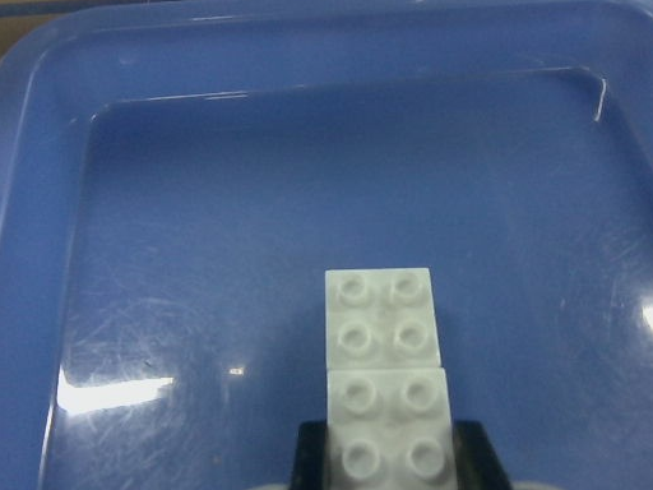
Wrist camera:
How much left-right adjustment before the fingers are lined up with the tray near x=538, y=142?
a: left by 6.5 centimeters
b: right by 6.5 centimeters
b: right by 6.5 centimeters
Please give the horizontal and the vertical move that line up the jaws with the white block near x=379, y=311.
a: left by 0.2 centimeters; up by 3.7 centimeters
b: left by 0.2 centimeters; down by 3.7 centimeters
a: left by 0.2 centimeters; up by 3.7 centimeters
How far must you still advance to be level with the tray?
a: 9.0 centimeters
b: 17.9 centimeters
a: 9.0 centimeters
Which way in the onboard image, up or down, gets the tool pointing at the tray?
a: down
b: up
b: up
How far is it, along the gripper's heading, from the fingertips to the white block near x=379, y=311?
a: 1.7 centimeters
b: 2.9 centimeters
a: 1.7 centimeters
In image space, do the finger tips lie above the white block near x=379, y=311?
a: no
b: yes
a: no
